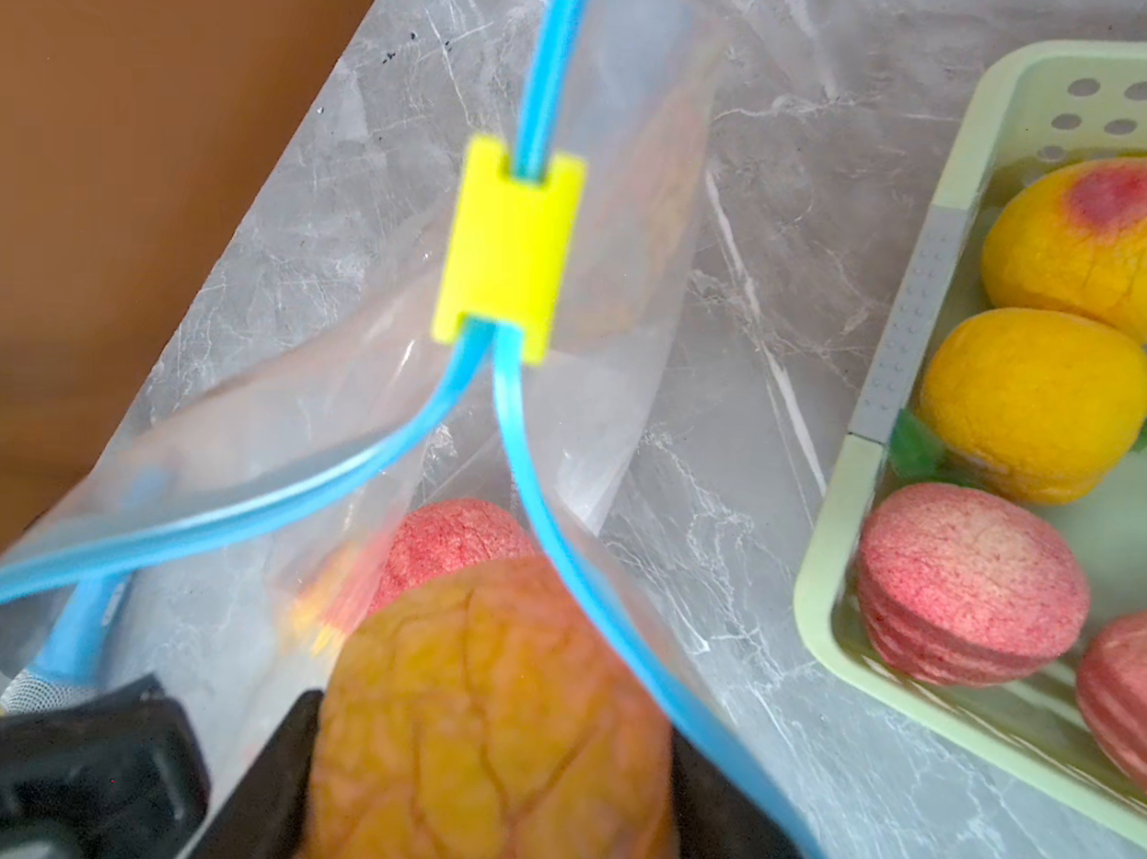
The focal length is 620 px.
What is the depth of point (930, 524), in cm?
19.6
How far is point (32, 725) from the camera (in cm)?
7.4
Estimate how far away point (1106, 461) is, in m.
0.193
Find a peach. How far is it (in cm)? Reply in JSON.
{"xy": [492, 692], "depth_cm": 7.6}
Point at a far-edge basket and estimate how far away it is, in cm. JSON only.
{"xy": [874, 423], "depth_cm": 19.3}
